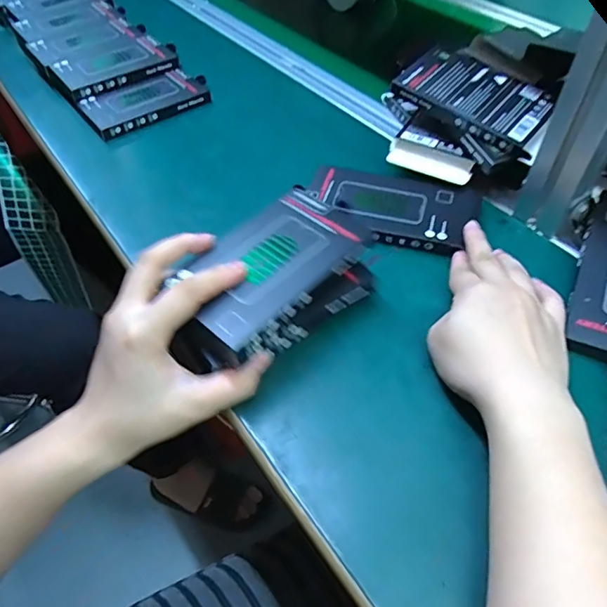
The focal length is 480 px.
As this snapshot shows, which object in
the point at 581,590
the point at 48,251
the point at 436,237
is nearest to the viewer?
the point at 581,590

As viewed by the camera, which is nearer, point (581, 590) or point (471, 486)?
point (581, 590)

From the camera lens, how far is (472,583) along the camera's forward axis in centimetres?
25.1

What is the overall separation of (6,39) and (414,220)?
71.1cm

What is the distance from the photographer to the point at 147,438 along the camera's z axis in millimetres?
302

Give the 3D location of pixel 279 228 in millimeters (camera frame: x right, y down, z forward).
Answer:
(-17, -53, 343)

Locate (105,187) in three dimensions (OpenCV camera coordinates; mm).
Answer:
(-200, -117, 486)

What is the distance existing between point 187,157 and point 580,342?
1.283 feet

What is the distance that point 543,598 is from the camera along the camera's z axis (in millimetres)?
197

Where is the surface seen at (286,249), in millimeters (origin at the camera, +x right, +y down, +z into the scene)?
(-11, -38, 334)

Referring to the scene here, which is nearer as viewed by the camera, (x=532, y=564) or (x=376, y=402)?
(x=532, y=564)

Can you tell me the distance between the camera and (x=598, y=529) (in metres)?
0.210

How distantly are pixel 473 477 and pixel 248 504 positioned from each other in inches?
29.63

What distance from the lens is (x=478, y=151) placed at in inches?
16.61

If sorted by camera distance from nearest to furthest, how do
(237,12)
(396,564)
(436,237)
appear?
1. (396,564)
2. (436,237)
3. (237,12)

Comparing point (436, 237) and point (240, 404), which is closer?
point (240, 404)

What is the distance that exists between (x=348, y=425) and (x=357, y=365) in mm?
45

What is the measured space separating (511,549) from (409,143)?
0.348 meters

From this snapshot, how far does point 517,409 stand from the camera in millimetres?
254

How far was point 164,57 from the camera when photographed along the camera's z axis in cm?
58.0

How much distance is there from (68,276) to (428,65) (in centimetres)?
79.8

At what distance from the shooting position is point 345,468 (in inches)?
11.47

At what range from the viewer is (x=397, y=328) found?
354 millimetres
